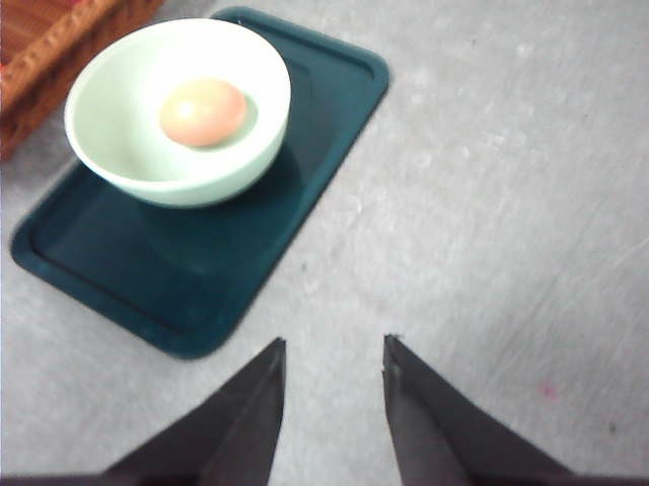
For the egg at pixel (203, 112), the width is 58 millimeters.
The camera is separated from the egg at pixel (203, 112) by 298 millimeters.
